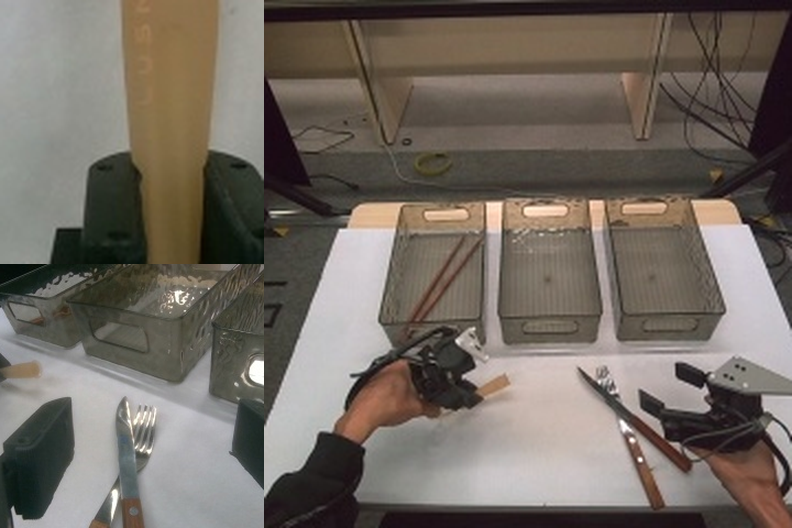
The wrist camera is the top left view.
### Depth estimate for the spot at (x=67, y=64), please.
The spot at (x=67, y=64) lies at roughly 12.6 centimetres from the camera.

### camera to the pale spoon at (x=171, y=72) distance pls
In camera coordinates, the pale spoon at (x=171, y=72) has a depth of 8.1 centimetres.

### Need depth of the spot at (x=44, y=89) from the camera.
The scene depth at the spot at (x=44, y=89) is 12.5 centimetres.

### Give the depth of the spot at (x=158, y=47) relative to the camera.
The spot at (x=158, y=47) has a depth from the camera of 8.1 centimetres.

### How far away does the spot at (x=166, y=120) sit from the point where this was shot?
The spot at (x=166, y=120) sits 8.2 centimetres from the camera.

### Quick sanity check: the spot at (x=41, y=219) more than 5 centimetres out from the camera? Return a boolean.
True

### How far away from the viewer does the spot at (x=54, y=29) sit?
The spot at (x=54, y=29) is at a depth of 12.7 centimetres.

### Depth of the spot at (x=174, y=47) from the viewer?
From the lens, the spot at (x=174, y=47) is about 8.2 centimetres away.

